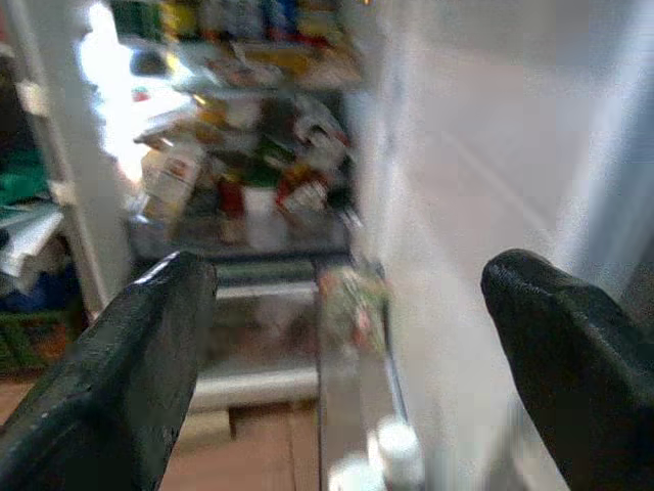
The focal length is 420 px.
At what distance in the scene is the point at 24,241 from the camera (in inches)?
30.46

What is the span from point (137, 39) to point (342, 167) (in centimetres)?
42.7

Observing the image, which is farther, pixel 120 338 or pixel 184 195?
pixel 184 195

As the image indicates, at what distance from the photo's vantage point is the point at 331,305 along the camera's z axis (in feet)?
2.05

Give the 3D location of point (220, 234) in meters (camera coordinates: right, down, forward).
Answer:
(-0.217, -0.015, 0.859)

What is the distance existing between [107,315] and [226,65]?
748 millimetres

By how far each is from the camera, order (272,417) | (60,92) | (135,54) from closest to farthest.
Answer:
(60,92), (135,54), (272,417)

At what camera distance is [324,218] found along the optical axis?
34.15 inches

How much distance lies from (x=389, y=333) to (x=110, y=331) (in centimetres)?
58.4

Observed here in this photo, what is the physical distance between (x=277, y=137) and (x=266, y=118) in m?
0.06

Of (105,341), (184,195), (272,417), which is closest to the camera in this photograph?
(105,341)

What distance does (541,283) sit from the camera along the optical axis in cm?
7.9

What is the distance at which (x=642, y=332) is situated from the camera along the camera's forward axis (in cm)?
6.4

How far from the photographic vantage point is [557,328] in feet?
0.24

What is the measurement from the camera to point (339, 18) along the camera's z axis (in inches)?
34.89

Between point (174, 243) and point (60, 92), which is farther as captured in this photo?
point (174, 243)

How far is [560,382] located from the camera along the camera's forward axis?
0.07 meters

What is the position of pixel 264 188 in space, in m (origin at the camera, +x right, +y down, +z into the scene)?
(-0.122, -0.107, 0.832)

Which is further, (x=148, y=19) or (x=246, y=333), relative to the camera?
(x=246, y=333)

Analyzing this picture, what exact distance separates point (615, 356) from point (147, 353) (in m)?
0.07

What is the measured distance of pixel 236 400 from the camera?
90.9 cm

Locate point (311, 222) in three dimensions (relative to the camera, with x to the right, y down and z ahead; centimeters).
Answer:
(-2.8, -4.1, 87.4)

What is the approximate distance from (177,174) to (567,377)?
2.619 feet
